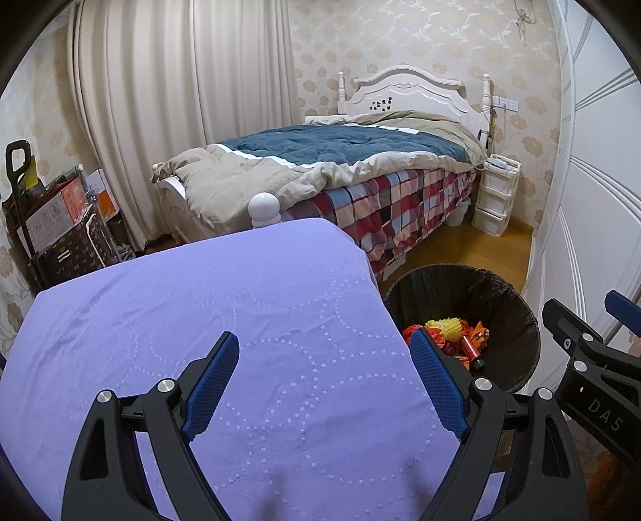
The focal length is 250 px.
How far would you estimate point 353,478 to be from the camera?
4.75 inches

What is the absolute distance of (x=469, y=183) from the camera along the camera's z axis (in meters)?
1.41

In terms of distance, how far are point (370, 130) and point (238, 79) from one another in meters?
1.32

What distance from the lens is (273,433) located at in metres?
0.15

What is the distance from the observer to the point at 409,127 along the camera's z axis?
4.933 ft

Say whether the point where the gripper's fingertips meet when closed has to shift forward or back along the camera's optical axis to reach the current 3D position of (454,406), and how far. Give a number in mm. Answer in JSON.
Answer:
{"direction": "back", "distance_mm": 65}

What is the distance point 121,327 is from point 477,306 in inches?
23.34

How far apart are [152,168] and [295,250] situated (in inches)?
71.98

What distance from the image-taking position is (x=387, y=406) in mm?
164

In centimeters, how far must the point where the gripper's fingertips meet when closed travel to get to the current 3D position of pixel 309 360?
8.9

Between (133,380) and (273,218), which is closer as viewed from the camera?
(133,380)

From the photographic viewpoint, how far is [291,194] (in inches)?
19.36

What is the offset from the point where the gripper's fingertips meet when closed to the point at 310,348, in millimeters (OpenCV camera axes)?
(-11, 38, 86)

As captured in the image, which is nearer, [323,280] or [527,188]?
[323,280]

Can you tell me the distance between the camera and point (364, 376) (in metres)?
0.19

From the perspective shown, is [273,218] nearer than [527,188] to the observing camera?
Yes

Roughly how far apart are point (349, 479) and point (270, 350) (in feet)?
0.45

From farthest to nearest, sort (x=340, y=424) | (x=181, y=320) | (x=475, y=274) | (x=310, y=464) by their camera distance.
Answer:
(x=475, y=274), (x=181, y=320), (x=340, y=424), (x=310, y=464)

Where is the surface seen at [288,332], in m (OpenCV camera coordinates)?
(-0.034, 0.062, 0.233)

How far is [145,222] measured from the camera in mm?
1577

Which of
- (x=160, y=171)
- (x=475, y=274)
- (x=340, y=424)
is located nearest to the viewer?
(x=340, y=424)

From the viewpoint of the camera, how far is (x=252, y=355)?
0.21 meters

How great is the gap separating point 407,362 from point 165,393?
18.6 centimetres

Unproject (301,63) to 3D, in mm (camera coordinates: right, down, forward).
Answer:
(-232, -2175, 1913)

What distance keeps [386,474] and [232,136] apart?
2.33 m

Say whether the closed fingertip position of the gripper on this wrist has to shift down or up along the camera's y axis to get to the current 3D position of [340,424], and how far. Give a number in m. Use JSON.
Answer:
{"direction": "down", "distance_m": 0.081}

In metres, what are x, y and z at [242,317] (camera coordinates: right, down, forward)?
(-0.088, 0.052, 0.254)
